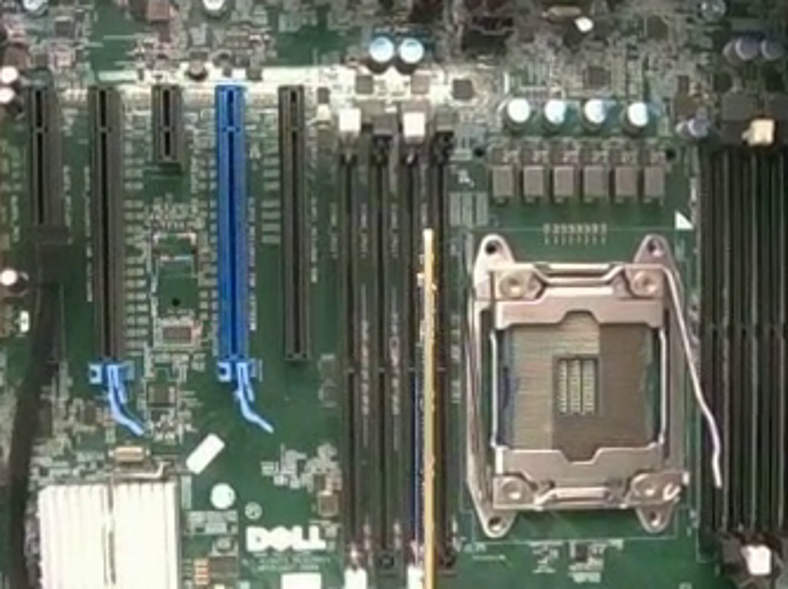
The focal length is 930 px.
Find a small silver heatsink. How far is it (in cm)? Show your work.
Pixel: (112, 547)
Endpoints: (37, 546), (179, 541)
Size in the image = √((179 - 37)² + (546 - 541)²) = 142 px
Actual size ≈ 4.6 cm
Distance from the camera = focal length × actual size / size in the image = 930 × 4.6 / 142 = 30.1 cm
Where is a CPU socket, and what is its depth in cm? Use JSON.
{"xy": [579, 382], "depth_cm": 31.8}
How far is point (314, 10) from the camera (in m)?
0.311
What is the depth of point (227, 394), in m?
0.312
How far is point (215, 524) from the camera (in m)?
0.313
